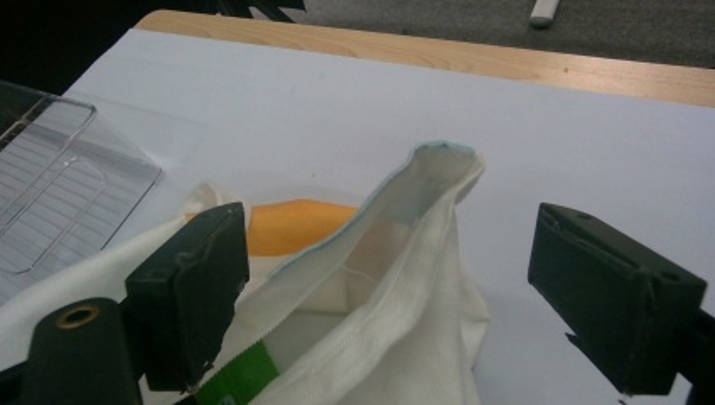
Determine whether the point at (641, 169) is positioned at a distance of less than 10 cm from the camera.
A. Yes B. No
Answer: B
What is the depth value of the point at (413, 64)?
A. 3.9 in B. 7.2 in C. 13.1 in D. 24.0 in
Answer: C
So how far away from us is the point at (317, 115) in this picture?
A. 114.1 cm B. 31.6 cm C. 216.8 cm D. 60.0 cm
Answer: B
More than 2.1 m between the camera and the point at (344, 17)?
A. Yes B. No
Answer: B
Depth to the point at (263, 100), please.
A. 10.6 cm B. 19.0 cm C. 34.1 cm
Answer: C
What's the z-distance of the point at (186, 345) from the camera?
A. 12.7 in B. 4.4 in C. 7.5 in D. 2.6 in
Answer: D
